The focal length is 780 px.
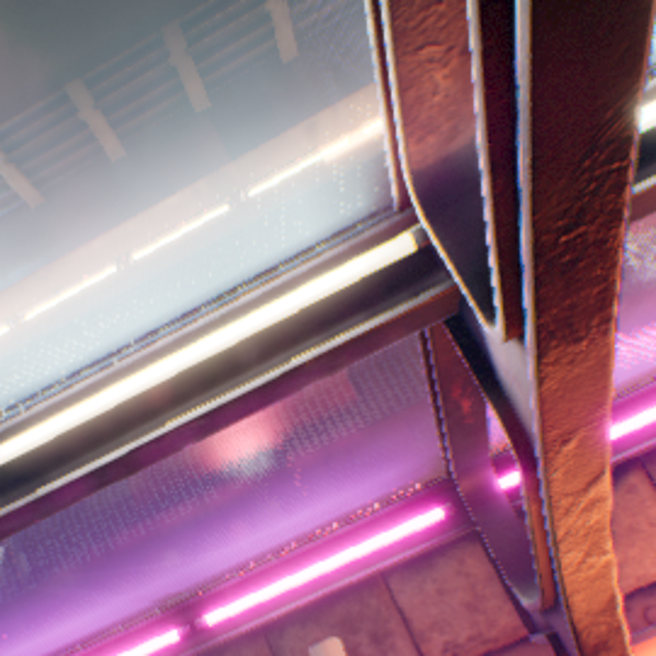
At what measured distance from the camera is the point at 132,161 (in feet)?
48.5

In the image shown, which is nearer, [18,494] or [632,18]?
[632,18]

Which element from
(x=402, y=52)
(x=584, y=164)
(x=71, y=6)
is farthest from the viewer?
(x=71, y=6)

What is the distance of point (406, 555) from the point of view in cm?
600

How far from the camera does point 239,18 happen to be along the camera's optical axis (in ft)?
46.3

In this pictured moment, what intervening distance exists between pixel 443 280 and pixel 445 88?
889 millimetres

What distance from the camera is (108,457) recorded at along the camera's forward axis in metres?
3.37

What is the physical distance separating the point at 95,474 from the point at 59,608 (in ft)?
15.1

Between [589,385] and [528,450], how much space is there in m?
0.77

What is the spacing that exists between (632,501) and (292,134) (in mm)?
9712

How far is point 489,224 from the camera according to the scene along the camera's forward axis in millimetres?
2612

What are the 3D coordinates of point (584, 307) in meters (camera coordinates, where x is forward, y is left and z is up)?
(2.67, -0.78, 0.03)

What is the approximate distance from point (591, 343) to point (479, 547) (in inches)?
180

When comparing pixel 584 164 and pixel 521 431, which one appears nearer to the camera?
pixel 584 164

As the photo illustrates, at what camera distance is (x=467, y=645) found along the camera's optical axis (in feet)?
21.8

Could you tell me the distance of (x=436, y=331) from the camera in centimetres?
435

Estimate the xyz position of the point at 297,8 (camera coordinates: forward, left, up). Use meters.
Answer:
(14.54, 0.67, 5.24)

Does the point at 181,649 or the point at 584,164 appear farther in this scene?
the point at 181,649

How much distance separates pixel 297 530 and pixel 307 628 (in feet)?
3.01

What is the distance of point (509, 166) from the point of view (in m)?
2.43

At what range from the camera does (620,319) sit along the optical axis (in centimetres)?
768

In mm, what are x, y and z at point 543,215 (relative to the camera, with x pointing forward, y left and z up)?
(2279, -548, 271)

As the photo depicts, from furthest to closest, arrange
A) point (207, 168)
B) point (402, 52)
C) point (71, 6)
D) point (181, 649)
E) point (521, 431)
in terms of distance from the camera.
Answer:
1. point (207, 168)
2. point (71, 6)
3. point (181, 649)
4. point (521, 431)
5. point (402, 52)
